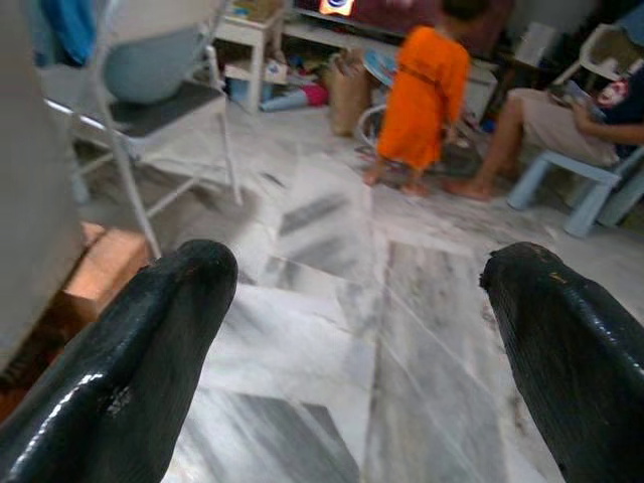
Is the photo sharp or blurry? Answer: Blurry, especially the background
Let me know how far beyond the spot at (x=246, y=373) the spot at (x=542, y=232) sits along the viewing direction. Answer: 69 cm more distance.
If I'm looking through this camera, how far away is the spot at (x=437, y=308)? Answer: Roughly 122 cm from the viewpoint.
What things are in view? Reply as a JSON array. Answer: ["folding chair", "child in orange clothing", "seated person", "light blue plastic seat", "brown paper bag", "white table", "marble floor", "black gripper fingers"]
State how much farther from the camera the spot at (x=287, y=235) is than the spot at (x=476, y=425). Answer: It's 39 cm farther away.
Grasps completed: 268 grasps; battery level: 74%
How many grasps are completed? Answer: 268 grasps
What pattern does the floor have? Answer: Grey and white marble veining
